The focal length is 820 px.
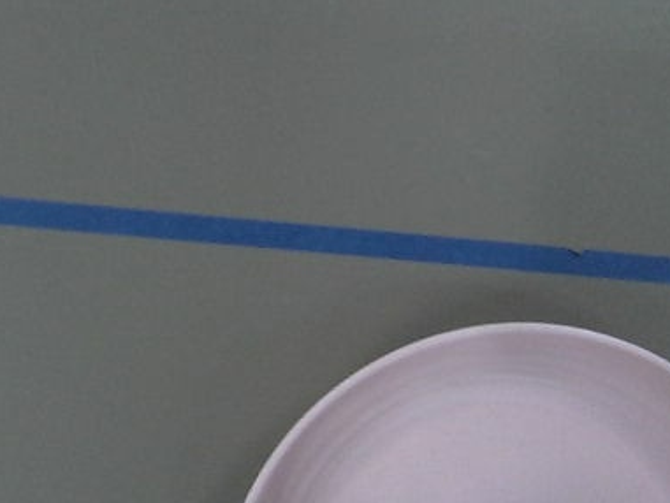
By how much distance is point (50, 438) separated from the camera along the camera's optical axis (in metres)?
0.288

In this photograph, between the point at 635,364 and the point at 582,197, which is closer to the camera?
the point at 635,364

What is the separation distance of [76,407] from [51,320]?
32mm

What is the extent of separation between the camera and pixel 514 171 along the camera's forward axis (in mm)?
306

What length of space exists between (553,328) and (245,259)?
11.0 centimetres

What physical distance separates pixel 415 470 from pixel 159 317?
107mm

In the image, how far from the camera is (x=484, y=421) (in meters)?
0.293

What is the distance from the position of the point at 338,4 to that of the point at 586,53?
0.307 feet

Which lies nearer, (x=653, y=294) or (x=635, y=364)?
(x=635, y=364)

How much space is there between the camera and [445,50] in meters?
0.306

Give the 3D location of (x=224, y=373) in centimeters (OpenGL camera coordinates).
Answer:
(-4.0, -4.5, -29.4)

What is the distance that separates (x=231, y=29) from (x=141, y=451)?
157mm

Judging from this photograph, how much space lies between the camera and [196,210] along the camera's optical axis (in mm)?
296

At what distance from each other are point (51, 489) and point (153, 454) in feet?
0.127

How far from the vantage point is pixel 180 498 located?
291 millimetres

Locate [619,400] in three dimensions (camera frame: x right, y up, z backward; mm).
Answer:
(100, -53, -291)

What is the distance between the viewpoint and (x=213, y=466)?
0.292 m

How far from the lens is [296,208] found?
11.76 inches

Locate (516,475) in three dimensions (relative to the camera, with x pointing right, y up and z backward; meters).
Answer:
(0.065, -0.081, -0.293)

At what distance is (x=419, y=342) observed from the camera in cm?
27.2
